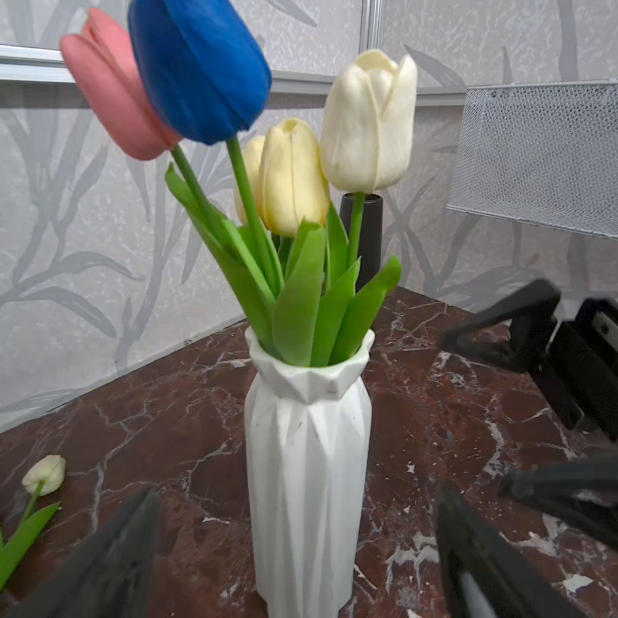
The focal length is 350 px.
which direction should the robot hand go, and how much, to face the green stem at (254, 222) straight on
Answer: 1.5 cm left and 5.4 cm up to line up with the green stem at (254, 222).
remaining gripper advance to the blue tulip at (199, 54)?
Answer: 4.8 cm more.
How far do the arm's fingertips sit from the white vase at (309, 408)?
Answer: It measures 8.6 cm.
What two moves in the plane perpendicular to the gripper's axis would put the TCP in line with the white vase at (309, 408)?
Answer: In the end effector's frame, pointing the fingers straight at the white vase at (309, 408) calls for a shift of 0.9 cm right and 3.7 cm down.
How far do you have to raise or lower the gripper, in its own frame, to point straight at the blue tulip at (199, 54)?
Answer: Move 10.2 cm up.
